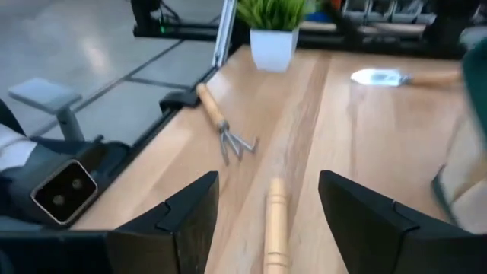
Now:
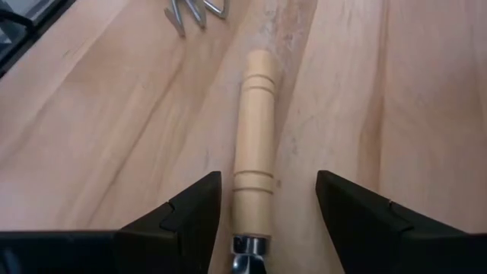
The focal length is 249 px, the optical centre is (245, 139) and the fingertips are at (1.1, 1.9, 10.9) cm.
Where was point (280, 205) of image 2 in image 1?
out of view
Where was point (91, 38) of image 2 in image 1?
[168, 160]
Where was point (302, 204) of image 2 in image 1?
out of view
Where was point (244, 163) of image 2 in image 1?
[270, 247]
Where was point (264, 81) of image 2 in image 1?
[281, 198]
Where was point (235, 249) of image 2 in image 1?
out of view
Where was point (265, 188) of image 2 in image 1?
[283, 263]
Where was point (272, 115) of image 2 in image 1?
[286, 219]
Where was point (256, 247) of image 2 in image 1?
out of view
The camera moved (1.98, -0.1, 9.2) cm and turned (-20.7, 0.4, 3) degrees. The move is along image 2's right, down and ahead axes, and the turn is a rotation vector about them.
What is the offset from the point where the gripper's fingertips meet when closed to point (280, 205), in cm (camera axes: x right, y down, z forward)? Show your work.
Same point in image 1: out of view, so can't triangulate
Estimated depth ≈ 10.9 cm
Right of the camera = (x - centre x) × depth / focal length = (280 - 245) × 10.9 / 249 = 1.5 cm
Down from the camera = (y - centre y) × depth / focal length = (205 - 139) × 10.9 / 249 = 2.9 cm
From the fingertips = (right, down, depth) - fingertips = (1.5, 2.9, 10.9) - (1.1, 1.9, 10.9) = (0.4, 1.0, 0.0) cm
Would closing now pinch that exact spot? yes
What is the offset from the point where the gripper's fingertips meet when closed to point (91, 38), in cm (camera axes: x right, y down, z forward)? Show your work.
Same point in image 1: (168, 160)
Lens distortion: small
With the camera's turn undone = (168, 160) rotated by (20.7, -0.4, -3) degrees = (162, 72)
Disparity in x = 162 - 91 = 71 px
Pixels from centre = 162 - 245 = -83 px
Depth = (focal length × move right - pixels from centre × move ahead) / disparity = (249 × 1.98 - (-83) × 9.2) / 71 = (493.02 - (-763.6)) / 71 = 1256.62 / 71 = 17.7 cm
Right of the camera ≈ -11.1 cm
Down from the camera ≈ -7.3 cm
From the fingertips = (right, down, depth) - fingertips = (-11.1, -7.3, 17.7) - (1.1, 1.9, 10.9) = (-12.2, -9.2, 6.8) cm
Would closing now pinch that exact spot? no
